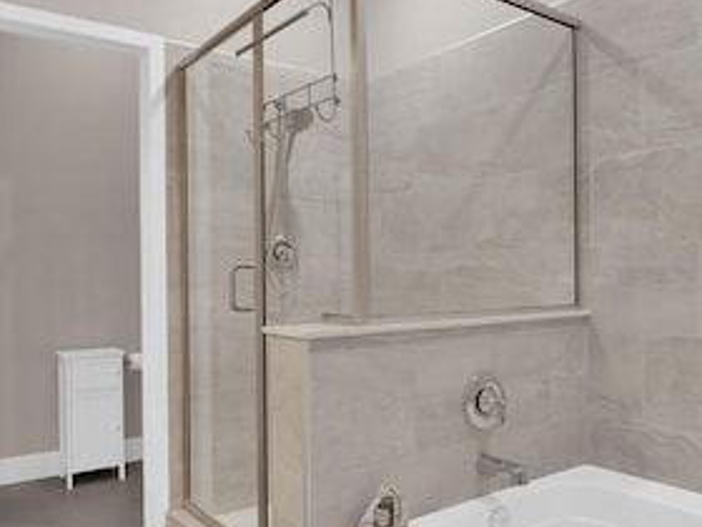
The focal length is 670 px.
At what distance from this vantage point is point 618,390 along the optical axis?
226cm

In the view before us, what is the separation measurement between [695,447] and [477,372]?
2.46 feet

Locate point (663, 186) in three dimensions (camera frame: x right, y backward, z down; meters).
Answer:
(1.04, -2.12, -0.25)

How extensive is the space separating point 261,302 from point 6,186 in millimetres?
2094

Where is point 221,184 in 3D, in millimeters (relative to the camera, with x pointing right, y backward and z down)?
(-536, -2969, -333)

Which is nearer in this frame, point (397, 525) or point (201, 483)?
point (397, 525)

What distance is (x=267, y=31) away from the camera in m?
2.60

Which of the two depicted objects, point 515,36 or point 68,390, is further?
point 68,390

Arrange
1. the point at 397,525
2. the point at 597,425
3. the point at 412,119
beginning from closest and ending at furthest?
the point at 397,525
the point at 597,425
the point at 412,119

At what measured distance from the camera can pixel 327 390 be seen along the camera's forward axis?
71.2 inches

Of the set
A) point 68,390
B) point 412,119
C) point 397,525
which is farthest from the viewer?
point 68,390

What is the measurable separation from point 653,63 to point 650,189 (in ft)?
1.37

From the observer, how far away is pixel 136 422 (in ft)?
14.1

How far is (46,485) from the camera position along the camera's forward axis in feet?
12.7

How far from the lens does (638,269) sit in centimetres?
220

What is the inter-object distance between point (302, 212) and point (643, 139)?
1.25 metres

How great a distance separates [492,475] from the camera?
2.05 m

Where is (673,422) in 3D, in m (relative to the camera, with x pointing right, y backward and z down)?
(1.07, -2.08, 0.53)

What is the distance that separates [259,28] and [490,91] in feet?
3.08

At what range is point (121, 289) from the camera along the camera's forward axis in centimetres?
425

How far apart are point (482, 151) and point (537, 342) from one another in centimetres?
89

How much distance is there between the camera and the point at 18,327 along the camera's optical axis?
398cm
